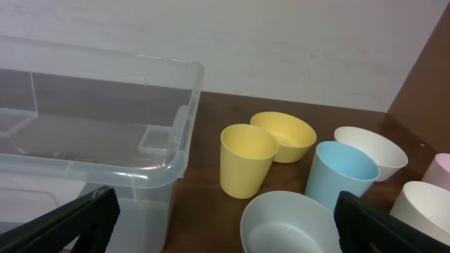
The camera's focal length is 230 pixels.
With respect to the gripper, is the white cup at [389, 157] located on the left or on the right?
right
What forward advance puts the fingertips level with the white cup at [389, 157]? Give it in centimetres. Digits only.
26.4
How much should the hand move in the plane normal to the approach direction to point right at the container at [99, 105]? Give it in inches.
left: 8.4, down: 2.3
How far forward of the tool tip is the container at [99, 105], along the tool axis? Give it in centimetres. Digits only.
29.4
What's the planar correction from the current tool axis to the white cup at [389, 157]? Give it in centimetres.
right: 28.8, down: 14.2
